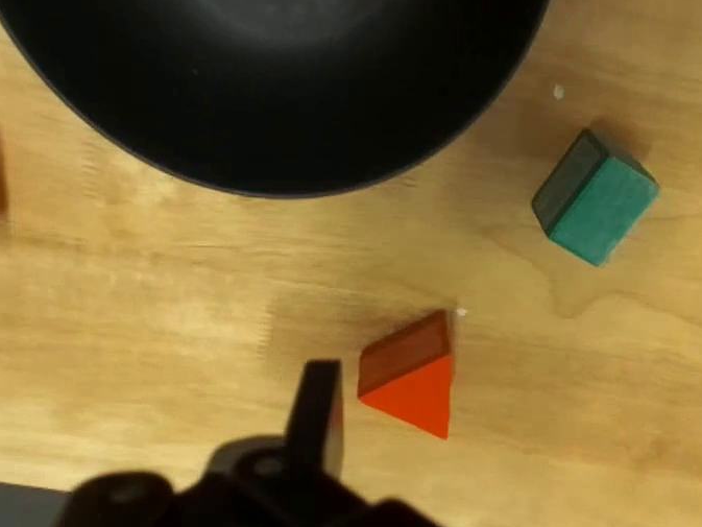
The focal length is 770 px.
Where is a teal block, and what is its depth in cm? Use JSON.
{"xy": [598, 192], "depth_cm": 29.1}
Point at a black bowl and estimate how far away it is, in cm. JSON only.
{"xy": [283, 67], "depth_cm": 29.1}
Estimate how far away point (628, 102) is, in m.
0.31
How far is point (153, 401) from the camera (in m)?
0.37
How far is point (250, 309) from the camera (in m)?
0.35
